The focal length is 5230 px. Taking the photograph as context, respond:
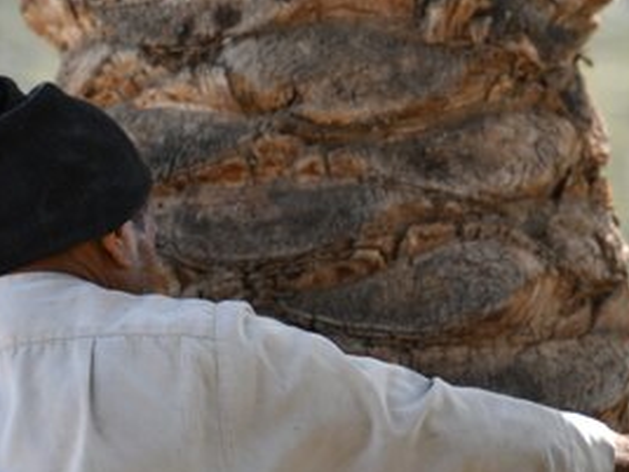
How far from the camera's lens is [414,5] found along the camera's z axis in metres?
7.79

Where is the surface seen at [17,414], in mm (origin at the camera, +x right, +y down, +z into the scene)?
(-371, 223, 6543)

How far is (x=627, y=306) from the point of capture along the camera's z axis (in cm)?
809

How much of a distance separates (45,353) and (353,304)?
3.44 ft

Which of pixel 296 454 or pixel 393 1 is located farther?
pixel 393 1

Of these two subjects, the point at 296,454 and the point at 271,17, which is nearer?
the point at 296,454

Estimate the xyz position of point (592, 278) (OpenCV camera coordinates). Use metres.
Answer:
(0.42, 0.06, 7.97)

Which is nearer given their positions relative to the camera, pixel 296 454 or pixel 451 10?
pixel 296 454

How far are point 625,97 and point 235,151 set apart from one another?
5165 centimetres

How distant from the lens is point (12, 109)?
6.87 meters

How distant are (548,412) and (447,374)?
0.72m

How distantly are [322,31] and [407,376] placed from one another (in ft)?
3.57

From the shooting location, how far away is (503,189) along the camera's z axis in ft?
25.6

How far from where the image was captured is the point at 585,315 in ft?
26.2

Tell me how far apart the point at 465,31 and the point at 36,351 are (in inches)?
54.4

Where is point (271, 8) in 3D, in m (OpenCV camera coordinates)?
(-0.06, -0.34, 7.72)

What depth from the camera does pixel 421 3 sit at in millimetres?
7784

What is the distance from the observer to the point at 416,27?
25.5 feet

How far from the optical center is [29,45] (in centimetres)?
3944

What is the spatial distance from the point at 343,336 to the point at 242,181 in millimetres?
325

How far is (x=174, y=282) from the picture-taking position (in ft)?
25.4
